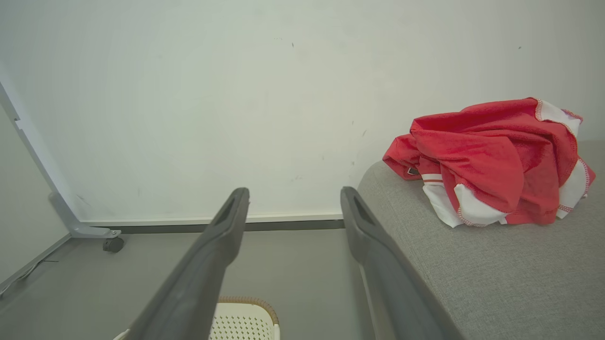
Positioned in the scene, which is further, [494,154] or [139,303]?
[139,303]

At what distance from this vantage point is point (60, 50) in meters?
0.582

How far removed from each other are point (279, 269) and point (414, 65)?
0.661m

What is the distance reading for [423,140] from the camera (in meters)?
0.318

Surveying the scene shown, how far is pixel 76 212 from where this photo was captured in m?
0.836

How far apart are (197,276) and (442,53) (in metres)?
0.691

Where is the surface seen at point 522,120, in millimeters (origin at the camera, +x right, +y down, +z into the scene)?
(283, -88, 281)

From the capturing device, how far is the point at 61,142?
715 mm

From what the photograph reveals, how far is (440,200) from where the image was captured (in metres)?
0.317

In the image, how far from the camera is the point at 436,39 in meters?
0.522

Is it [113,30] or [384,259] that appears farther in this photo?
[113,30]

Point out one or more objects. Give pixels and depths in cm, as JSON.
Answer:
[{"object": "clothing", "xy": [491, 156], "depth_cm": 26.8}]

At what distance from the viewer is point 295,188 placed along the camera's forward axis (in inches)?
29.06

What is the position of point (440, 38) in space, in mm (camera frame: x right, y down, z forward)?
(324, -354, 520)

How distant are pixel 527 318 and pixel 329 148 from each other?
0.545 m

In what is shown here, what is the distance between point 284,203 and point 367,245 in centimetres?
69.6

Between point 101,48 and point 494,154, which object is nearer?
point 494,154

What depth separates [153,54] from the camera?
0.578 meters
